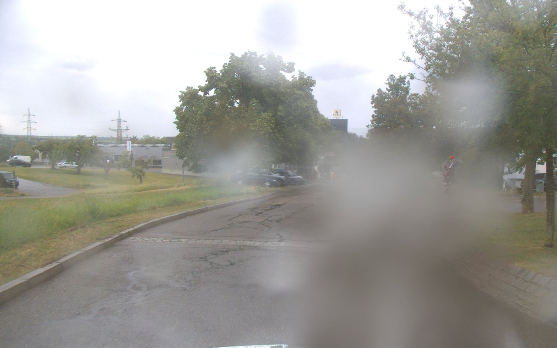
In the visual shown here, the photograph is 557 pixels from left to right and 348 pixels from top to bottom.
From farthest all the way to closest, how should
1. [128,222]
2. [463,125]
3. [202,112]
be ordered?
[202,112] → [128,222] → [463,125]

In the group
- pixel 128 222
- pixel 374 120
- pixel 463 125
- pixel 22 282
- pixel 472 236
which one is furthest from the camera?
pixel 374 120

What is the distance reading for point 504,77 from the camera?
6.87 metres

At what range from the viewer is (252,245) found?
31.2ft

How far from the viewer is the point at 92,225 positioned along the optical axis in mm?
10600

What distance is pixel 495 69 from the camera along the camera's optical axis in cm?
673

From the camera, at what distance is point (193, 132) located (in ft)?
97.8

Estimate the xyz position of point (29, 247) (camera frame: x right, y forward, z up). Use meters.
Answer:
(-4.25, 7.84, -1.22)

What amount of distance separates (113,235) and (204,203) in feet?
29.1

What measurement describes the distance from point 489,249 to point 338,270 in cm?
310

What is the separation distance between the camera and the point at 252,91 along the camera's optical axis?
31372 millimetres

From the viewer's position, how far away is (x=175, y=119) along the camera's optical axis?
31303 millimetres

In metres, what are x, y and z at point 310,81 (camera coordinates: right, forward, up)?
(1.82, 31.25, 5.69)

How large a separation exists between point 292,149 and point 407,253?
3543 cm

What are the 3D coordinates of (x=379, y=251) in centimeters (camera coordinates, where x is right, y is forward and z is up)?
(196, 952, -155)

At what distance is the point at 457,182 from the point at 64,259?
142ft

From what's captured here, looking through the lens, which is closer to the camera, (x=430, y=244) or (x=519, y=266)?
(x=519, y=266)

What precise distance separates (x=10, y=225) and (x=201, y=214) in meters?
6.53

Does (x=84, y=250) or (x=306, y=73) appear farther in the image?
(x=306, y=73)

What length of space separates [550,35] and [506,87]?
3.14 ft

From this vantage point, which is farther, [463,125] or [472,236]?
[472,236]

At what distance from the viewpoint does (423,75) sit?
962cm

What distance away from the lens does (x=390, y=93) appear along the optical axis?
33.5 meters
